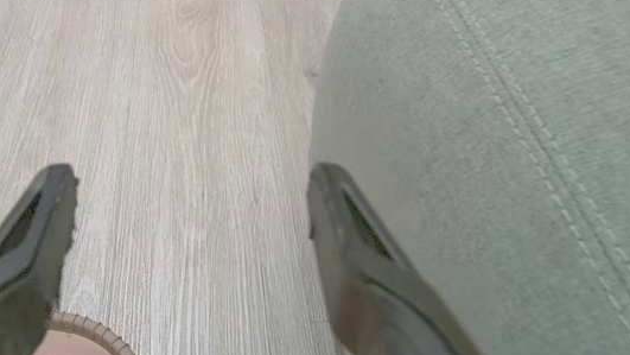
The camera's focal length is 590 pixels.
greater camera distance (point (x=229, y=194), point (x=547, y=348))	Point (x=229, y=194).
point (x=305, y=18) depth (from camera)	83.8 centimetres.
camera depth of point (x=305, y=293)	56.5 centimetres.
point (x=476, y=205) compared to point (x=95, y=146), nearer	Point (x=476, y=205).
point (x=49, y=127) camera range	65.3 centimetres.
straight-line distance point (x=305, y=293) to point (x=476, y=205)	31.9 centimetres.
